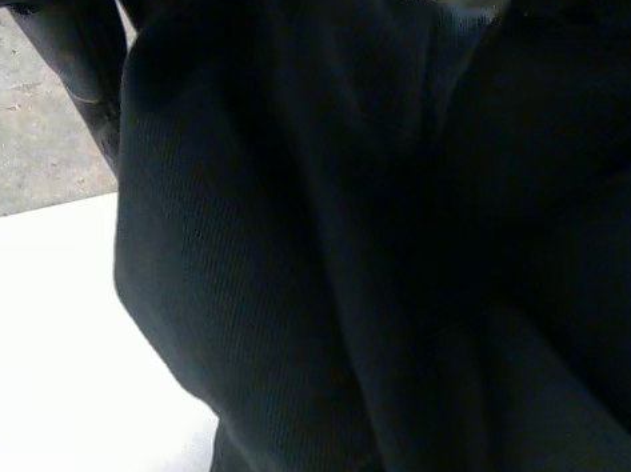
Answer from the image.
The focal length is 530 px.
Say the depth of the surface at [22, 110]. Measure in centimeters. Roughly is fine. roughly 63 cm
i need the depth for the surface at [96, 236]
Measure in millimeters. roughly 547 mm
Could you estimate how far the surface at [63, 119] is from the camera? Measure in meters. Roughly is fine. roughly 0.65 m
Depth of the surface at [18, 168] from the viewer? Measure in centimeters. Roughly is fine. roughly 65 cm
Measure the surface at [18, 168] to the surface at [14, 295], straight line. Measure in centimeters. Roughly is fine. roughly 27 cm
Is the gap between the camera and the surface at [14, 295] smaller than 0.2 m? no
